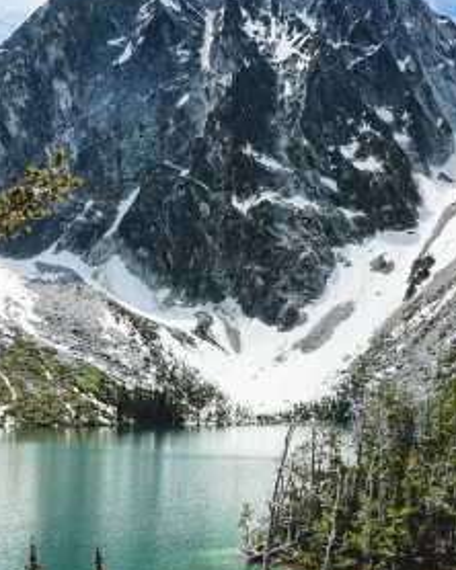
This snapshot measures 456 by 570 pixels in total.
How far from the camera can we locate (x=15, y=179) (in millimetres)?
11985

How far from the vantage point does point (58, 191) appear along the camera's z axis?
41.9ft

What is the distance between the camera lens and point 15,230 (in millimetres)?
13803

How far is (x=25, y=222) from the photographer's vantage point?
43.3 feet
